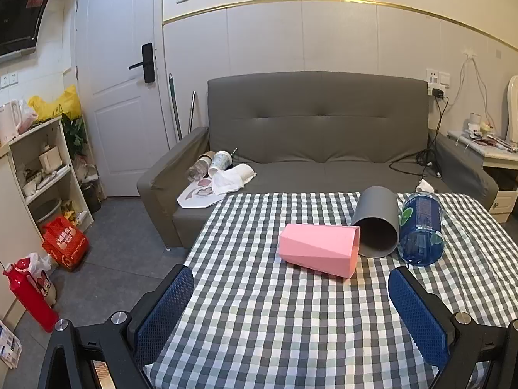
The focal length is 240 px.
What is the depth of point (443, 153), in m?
0.949
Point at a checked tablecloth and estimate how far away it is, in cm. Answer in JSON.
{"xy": [291, 322], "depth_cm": 23.5}
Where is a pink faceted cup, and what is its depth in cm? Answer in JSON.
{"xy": [318, 249], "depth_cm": 27.1}
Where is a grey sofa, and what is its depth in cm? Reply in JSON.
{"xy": [318, 136], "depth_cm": 111.5}
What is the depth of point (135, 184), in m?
1.478
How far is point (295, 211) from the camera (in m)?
0.424
